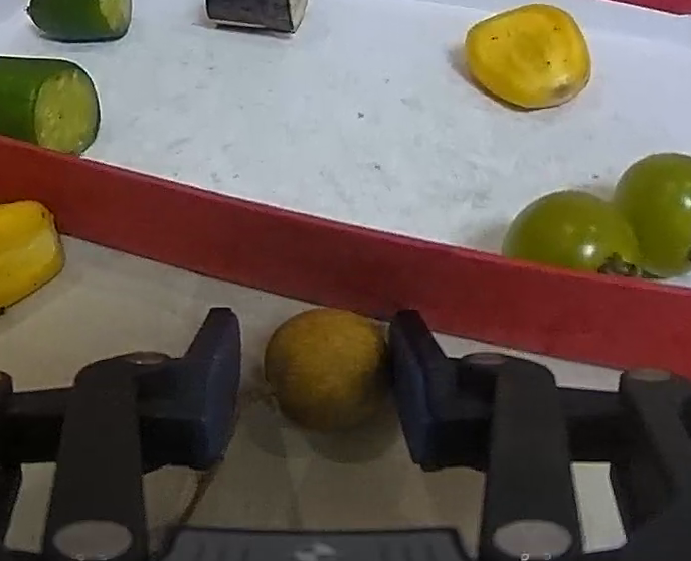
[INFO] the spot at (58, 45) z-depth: 27 cm
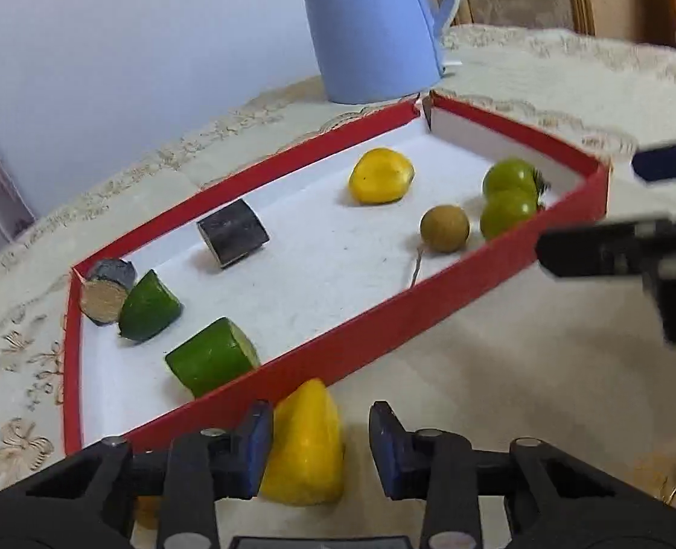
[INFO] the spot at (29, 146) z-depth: 100 cm
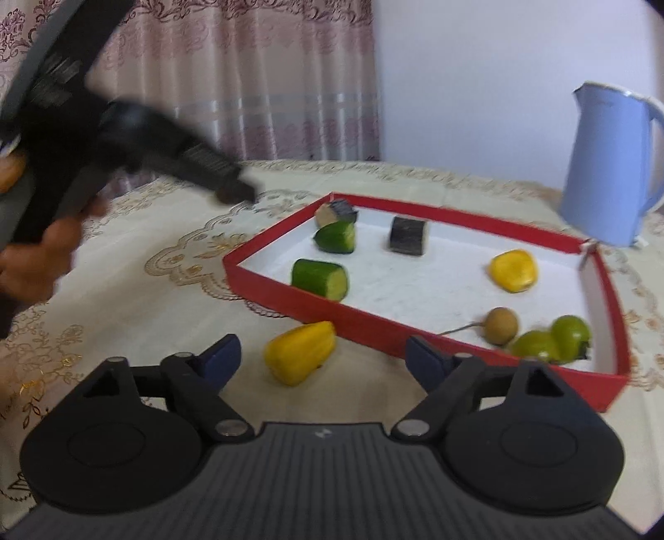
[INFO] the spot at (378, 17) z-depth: 101 cm
